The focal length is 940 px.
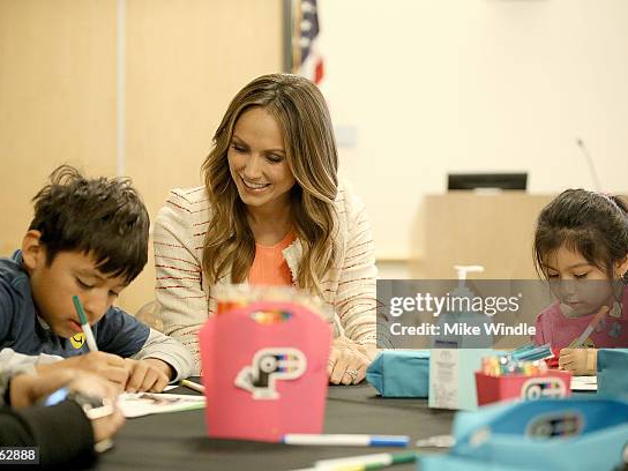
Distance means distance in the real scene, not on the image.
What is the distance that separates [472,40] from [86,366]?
3.74 m

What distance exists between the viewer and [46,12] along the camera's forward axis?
467 centimetres

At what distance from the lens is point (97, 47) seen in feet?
15.2

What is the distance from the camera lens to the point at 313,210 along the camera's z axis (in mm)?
2021

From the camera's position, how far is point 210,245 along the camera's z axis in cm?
191

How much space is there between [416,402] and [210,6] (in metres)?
3.68

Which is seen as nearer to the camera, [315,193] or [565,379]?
[565,379]

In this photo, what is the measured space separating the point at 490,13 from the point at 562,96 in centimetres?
54

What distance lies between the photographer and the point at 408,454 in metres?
0.88

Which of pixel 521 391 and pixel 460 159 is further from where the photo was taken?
pixel 460 159

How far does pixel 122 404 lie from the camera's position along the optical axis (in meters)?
1.21

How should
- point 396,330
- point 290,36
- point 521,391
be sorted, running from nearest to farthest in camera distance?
point 521,391
point 396,330
point 290,36

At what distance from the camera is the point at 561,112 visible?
4.61 m

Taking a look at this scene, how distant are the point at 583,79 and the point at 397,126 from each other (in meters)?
0.94

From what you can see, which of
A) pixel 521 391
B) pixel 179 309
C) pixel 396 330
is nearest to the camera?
pixel 521 391

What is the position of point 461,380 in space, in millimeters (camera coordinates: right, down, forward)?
(185, 182, 1184)

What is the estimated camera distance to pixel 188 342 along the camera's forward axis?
1832 millimetres

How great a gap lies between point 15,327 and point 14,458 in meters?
0.64

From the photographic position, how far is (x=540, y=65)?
4615 mm

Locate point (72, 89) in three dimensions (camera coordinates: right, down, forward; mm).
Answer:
(-1201, -725, 4674)

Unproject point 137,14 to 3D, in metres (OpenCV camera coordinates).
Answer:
(-0.86, -1.09, 4.62)

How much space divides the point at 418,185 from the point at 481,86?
1.90 feet

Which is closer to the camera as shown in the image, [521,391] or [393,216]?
[521,391]
